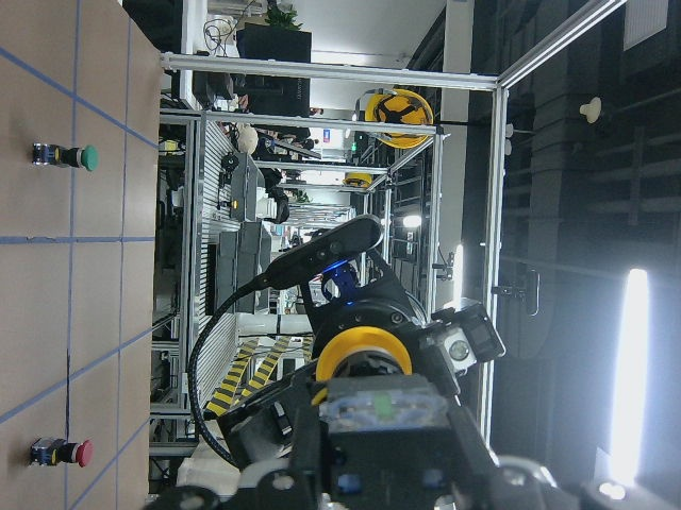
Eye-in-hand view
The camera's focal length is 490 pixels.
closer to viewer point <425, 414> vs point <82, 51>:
point <425, 414>
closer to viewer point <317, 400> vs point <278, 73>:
point <317, 400>
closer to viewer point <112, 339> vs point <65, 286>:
point <65, 286>
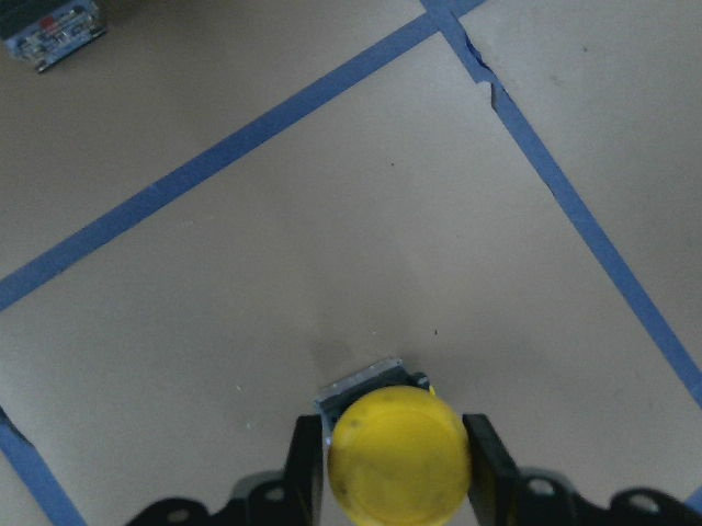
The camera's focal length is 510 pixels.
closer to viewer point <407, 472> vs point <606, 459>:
point <407, 472>
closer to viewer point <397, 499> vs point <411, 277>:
point <397, 499>
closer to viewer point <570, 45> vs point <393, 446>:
point <393, 446>
